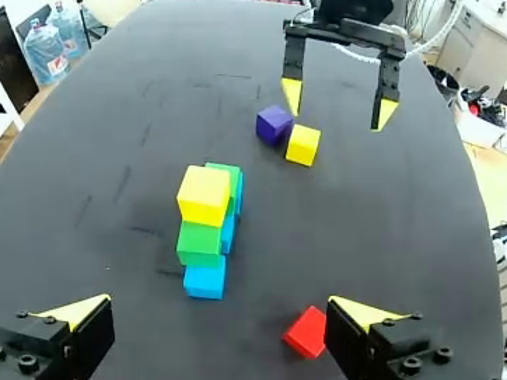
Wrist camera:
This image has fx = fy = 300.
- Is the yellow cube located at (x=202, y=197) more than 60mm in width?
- no
